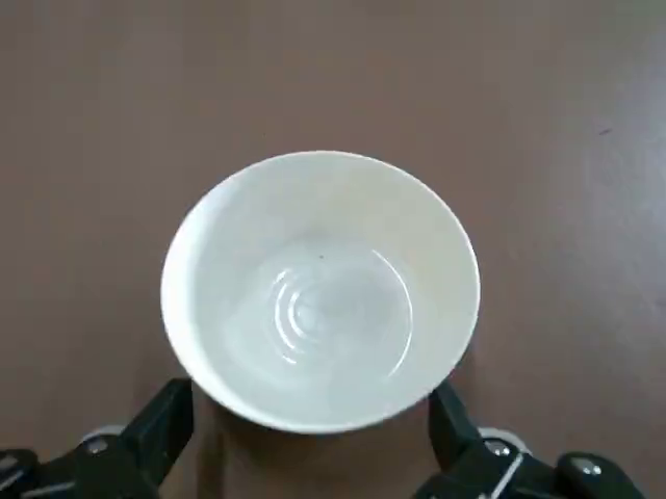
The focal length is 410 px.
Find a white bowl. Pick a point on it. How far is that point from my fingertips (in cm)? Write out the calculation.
Where the fingertips would meet: pixel (313, 386), depth: about 15.6 cm
White bowl: pixel (319, 276), depth: about 18.0 cm
Ahead = object depth - fingertip depth = 18.0 - 15.6 = 2.4 cm
Right of the fingertips: about 0.2 cm
Down from the fingertips: about -4.1 cm
Distance = sqrt(ahead^2 + right^2 + down^2) = sqrt(2.4^2 + 0.2^2 + (-4.1)^2) = 4.8 cm
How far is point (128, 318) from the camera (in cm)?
18.6
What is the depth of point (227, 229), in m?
0.16
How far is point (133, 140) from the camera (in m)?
0.24
